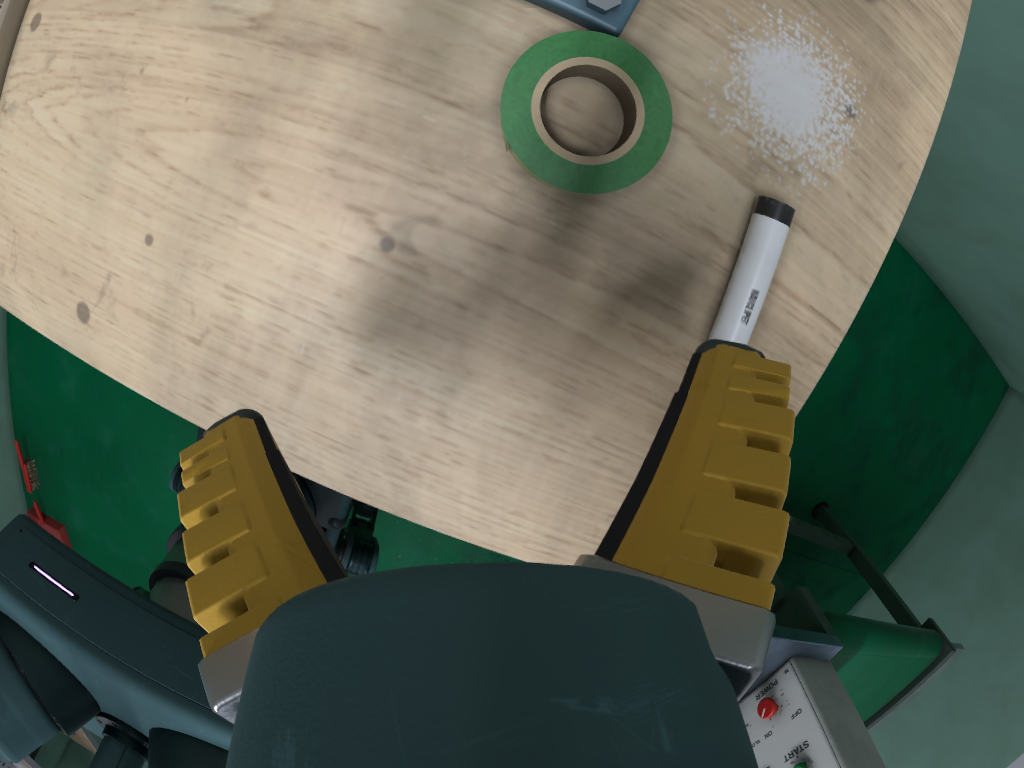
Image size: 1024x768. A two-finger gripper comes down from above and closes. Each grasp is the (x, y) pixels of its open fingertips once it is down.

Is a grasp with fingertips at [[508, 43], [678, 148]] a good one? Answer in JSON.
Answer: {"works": true}

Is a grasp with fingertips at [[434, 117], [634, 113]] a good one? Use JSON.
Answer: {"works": false, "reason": "finger_hits_object"}

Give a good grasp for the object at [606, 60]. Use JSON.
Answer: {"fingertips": [[503, 42], [656, 195]]}

